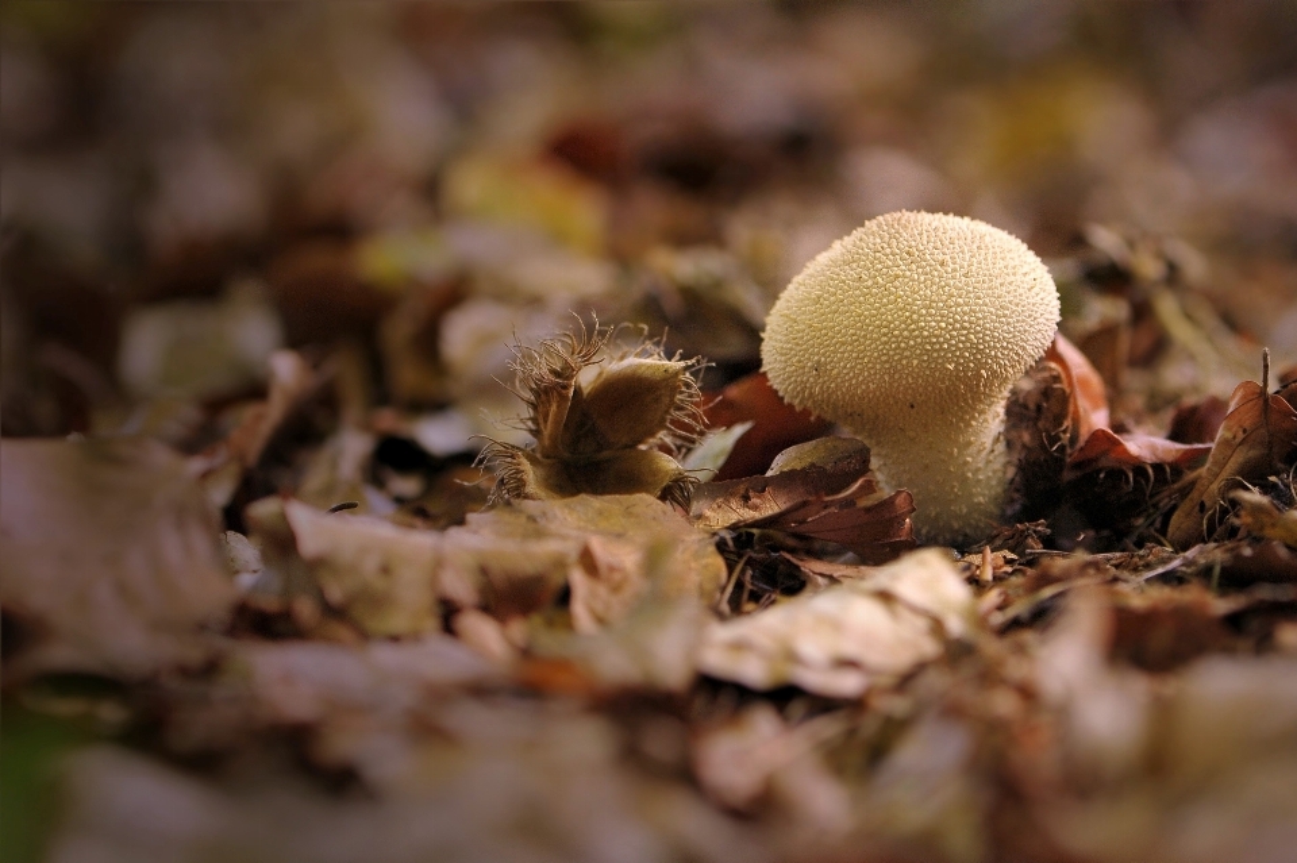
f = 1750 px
Query: Distance from camera: which is greater, the spiky seed husk or the curled dry leaf at (492,559)?
Result: the spiky seed husk
Query: What depth would a depth sensor at the camera report for the dried brown leaf at (847,630)?
Result: about 0.164 meters
